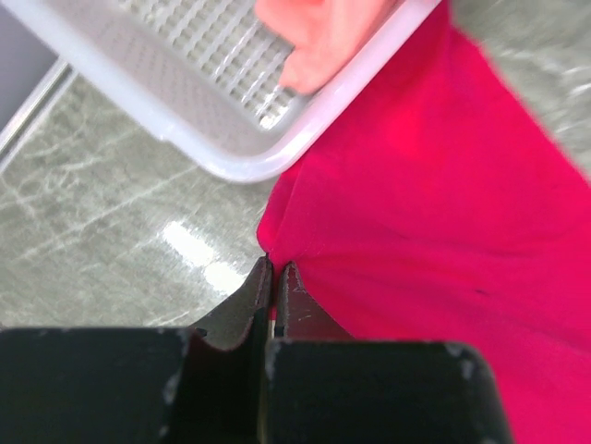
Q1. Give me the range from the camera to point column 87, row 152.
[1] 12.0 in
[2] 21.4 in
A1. [1] 12.0 in

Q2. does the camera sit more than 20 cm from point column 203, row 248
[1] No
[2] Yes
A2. [2] Yes

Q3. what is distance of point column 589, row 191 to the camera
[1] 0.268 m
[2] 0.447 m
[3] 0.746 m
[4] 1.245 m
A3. [1] 0.268 m

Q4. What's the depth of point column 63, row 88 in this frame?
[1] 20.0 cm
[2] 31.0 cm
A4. [2] 31.0 cm

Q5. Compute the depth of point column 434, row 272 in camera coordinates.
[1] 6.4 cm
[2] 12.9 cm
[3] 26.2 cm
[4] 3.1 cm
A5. [3] 26.2 cm

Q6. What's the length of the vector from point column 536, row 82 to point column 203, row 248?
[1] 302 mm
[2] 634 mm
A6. [1] 302 mm

